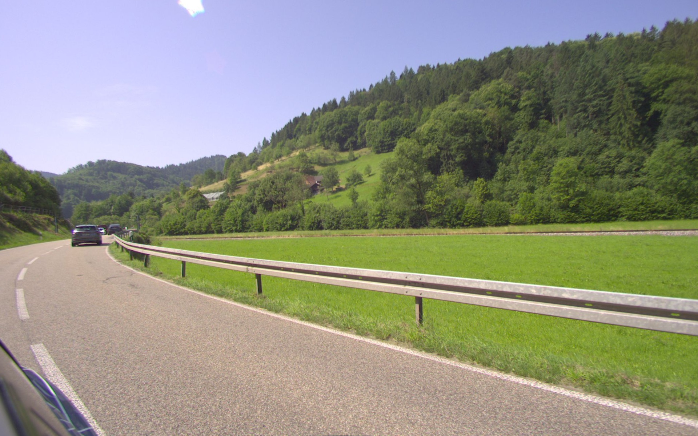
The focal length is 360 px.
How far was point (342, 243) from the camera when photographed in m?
51.6

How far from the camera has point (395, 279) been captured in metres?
23.4

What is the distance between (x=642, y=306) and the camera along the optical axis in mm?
14808

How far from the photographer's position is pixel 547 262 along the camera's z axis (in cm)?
2505

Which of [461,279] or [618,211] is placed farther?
[618,211]

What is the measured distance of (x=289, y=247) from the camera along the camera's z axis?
51.1 metres

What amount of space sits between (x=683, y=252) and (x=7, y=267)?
4000cm

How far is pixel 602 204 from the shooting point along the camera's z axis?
72.9 meters

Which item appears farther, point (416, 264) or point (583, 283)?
point (416, 264)

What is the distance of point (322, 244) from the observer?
52819 mm

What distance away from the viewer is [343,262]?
33.1 m

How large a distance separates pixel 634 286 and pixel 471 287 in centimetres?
742

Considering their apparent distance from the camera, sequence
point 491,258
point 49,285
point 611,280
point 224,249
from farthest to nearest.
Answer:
point 224,249
point 491,258
point 611,280
point 49,285

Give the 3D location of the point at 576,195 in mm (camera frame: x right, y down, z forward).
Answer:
(49541, -4387, 77361)

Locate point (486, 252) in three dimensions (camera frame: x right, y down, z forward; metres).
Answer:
(13.05, 3.14, 33.01)

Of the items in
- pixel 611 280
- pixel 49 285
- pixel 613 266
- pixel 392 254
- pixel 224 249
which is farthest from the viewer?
pixel 224 249

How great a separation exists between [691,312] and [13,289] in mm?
22034

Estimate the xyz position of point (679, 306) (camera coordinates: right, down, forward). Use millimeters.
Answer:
(13266, 3428, 14325)

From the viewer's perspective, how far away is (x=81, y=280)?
10619 mm

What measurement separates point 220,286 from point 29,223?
40.3 m

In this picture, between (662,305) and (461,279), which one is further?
(461,279)

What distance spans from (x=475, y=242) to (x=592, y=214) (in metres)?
48.1

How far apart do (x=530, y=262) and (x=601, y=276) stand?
6367 mm
